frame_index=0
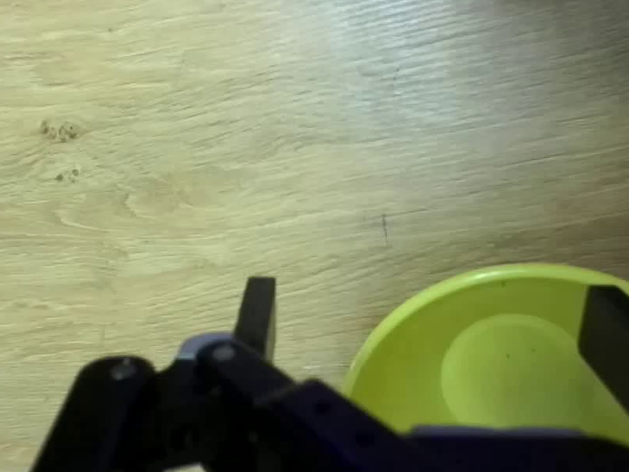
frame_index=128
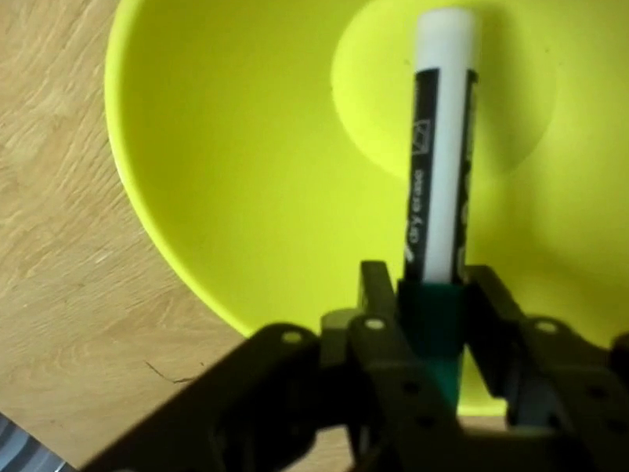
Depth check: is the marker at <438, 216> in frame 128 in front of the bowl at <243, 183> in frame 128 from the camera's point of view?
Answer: yes
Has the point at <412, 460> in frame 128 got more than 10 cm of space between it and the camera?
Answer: no
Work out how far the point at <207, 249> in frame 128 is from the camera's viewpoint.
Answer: 19.9 cm
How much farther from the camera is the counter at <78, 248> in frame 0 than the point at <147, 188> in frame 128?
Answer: 18.5 cm
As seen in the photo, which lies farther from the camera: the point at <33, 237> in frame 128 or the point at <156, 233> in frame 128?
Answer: the point at <33, 237> in frame 128
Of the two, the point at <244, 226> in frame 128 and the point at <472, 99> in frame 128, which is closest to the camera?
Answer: the point at <472, 99> in frame 128
